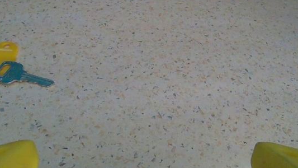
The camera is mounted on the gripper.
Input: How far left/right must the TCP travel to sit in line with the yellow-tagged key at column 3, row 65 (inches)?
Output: 5.2 inches left
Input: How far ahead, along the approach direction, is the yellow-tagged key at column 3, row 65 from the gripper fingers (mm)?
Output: 113 millimeters
